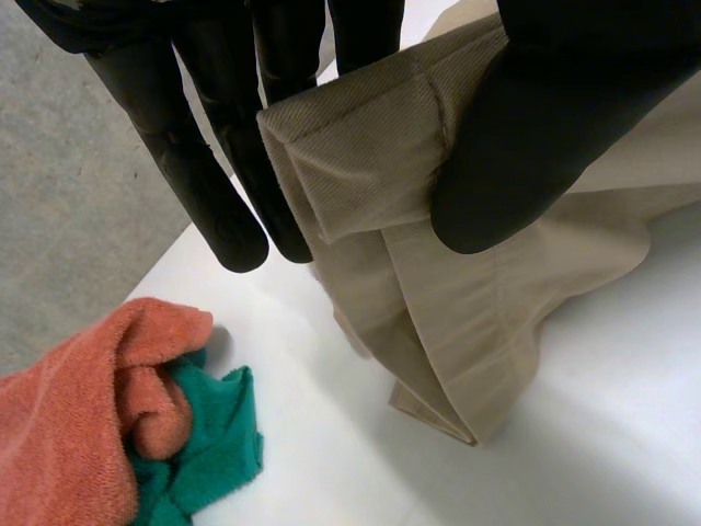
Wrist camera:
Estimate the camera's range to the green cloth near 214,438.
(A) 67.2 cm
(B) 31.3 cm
(B) 31.3 cm
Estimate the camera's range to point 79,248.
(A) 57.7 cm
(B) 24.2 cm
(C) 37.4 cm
(A) 57.7 cm
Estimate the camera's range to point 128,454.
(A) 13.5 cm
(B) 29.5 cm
(B) 29.5 cm
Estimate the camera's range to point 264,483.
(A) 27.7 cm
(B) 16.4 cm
(A) 27.7 cm
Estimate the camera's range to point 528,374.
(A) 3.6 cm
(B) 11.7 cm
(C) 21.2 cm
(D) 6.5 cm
(C) 21.2 cm
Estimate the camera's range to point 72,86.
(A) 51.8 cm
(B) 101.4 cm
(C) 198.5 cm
(A) 51.8 cm
